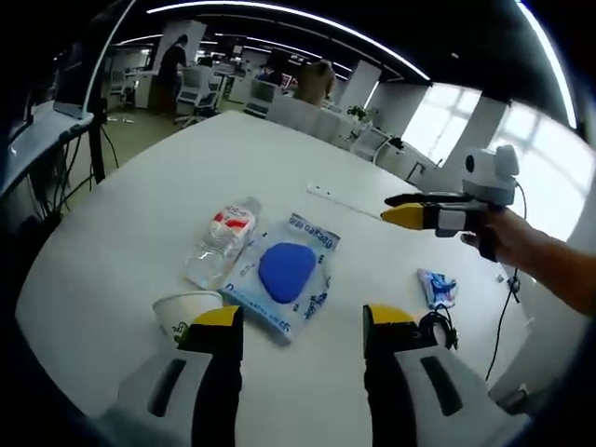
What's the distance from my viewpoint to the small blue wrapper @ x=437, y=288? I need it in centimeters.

36.2 cm

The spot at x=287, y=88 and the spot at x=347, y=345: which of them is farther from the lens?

the spot at x=287, y=88

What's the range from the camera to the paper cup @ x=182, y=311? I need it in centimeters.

13.0 cm

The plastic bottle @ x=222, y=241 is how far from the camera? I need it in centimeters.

22.0 cm

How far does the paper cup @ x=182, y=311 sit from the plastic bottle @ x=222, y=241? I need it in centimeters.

10.5 cm

